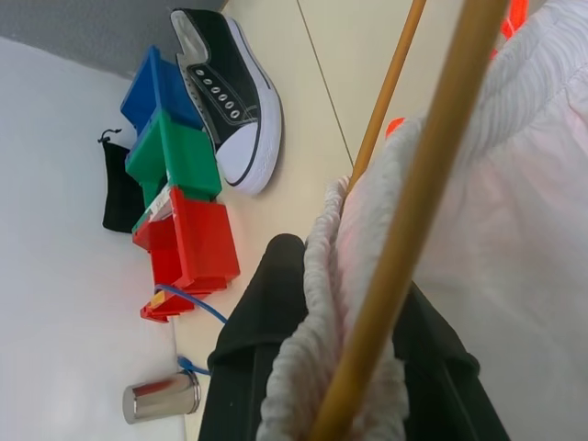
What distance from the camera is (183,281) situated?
0.404m

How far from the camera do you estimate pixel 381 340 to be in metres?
0.065

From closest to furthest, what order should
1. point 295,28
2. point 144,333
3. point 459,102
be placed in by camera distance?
point 459,102
point 295,28
point 144,333

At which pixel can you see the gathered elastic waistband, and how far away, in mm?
[345, 303], 80 mm

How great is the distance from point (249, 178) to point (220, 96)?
11.1 cm

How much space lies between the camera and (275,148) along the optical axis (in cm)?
38.4

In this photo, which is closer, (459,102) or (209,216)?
(459,102)

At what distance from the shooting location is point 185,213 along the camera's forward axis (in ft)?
1.421

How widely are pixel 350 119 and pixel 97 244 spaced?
434 millimetres

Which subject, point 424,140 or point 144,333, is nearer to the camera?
point 424,140

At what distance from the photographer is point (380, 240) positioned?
0.083 m

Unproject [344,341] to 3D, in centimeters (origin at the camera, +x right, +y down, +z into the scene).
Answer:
(1.1, 2.4, 7.4)

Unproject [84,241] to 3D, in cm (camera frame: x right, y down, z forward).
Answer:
(-31.3, 2.9, 54.4)

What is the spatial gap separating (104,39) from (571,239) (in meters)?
0.748

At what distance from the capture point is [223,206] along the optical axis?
48.4 cm

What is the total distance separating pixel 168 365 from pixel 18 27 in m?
0.596

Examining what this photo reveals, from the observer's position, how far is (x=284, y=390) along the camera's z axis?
61mm

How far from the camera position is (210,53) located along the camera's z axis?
448 mm
